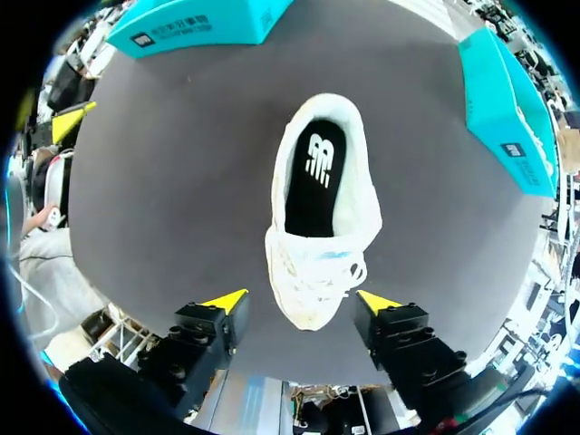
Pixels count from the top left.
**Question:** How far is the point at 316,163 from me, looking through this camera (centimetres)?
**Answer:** 21.0 centimetres

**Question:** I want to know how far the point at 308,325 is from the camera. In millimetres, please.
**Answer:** 220 millimetres

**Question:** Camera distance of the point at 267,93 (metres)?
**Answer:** 0.230 metres

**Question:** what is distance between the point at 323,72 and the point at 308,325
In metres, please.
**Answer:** 0.364 metres

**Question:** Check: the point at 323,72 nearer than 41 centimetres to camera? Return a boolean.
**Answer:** true

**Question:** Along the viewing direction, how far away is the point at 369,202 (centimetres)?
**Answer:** 16.5 centimetres

